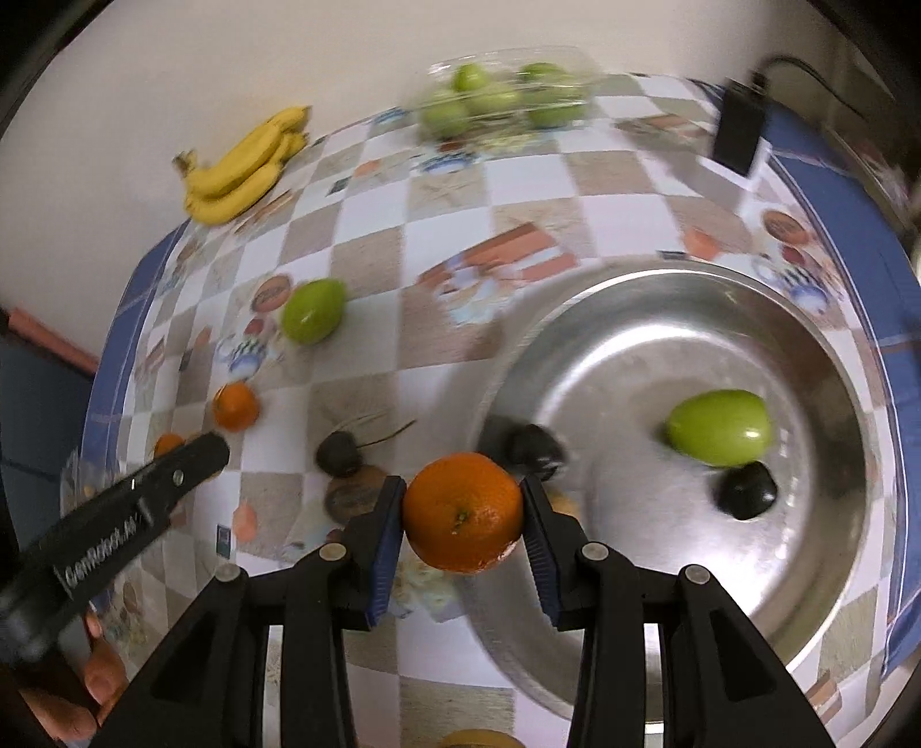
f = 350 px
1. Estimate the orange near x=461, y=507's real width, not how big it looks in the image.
3.7 centimeters
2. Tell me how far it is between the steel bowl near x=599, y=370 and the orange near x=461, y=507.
11.7 centimeters
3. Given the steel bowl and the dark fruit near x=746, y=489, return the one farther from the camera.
The steel bowl
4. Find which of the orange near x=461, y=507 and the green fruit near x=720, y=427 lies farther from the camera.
The green fruit
